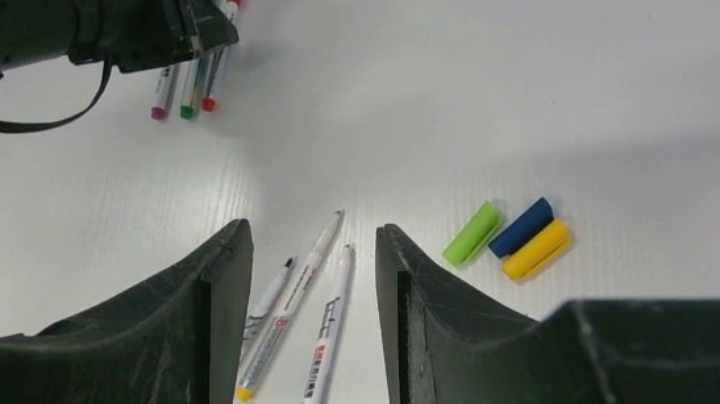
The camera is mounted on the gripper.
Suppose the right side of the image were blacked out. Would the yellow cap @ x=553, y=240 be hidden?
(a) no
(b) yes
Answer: b
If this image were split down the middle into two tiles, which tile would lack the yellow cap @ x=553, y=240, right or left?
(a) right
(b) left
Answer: b
